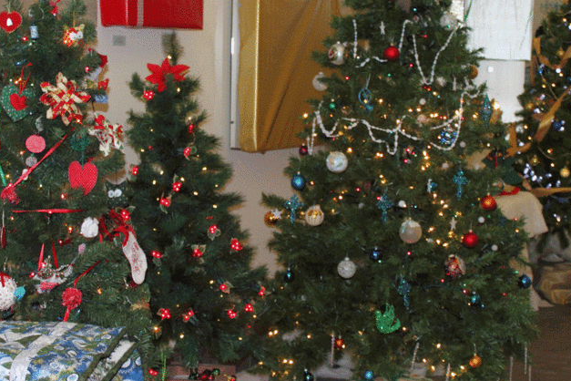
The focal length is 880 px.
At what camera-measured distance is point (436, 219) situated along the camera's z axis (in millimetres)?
3632

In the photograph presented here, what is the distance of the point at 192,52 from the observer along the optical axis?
391cm

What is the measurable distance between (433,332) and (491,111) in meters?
1.06

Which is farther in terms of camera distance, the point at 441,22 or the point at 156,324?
the point at 441,22

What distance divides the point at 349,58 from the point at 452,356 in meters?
1.31

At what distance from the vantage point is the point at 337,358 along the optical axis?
4.13 m

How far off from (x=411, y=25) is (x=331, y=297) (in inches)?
46.9

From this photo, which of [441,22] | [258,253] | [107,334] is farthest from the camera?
[258,253]

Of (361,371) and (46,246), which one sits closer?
(46,246)

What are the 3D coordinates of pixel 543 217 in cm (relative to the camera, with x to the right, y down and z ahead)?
(174, 18, 599)

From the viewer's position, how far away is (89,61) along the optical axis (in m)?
2.47

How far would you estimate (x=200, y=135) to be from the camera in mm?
3246

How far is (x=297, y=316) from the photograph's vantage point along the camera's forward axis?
383cm

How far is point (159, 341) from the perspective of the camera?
3165 millimetres

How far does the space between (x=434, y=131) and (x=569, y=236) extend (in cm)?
438

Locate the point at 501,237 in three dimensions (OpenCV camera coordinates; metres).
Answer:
(0.89, 0.19, 3.65)

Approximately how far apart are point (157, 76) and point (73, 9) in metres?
0.77

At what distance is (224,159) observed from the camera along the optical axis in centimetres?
423

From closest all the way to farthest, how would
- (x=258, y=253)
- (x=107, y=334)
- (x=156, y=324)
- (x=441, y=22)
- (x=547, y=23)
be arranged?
1. (x=107, y=334)
2. (x=156, y=324)
3. (x=441, y=22)
4. (x=258, y=253)
5. (x=547, y=23)

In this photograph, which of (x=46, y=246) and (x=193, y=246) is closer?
(x=46, y=246)

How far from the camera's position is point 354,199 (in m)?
3.79

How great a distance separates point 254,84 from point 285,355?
1.25 meters

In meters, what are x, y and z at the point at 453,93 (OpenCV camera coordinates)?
(0.71, -0.41, 3.71)
